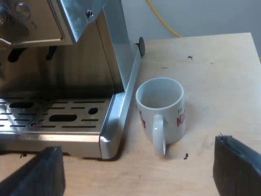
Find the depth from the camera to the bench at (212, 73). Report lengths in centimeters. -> 58.3 centimeters.
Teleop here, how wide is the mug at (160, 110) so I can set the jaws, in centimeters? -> 7.8 centimeters.
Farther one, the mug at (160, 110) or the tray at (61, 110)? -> The tray.
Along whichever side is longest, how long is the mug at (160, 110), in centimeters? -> 12.1 centimeters.
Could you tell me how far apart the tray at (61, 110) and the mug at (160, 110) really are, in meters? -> 0.208 meters.
